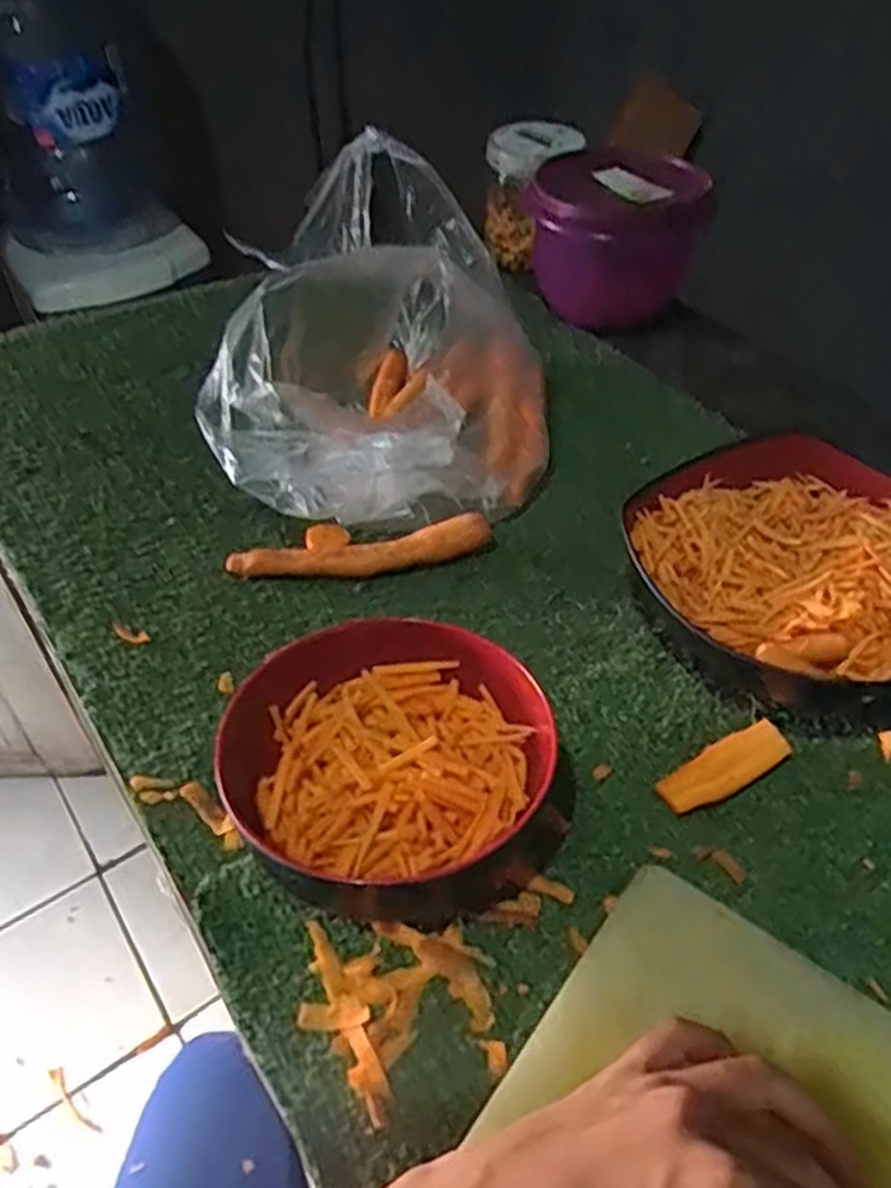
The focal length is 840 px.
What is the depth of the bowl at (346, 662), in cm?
39.2
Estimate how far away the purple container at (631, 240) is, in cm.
71.1
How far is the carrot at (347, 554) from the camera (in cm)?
51.9
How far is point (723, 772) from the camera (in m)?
0.411
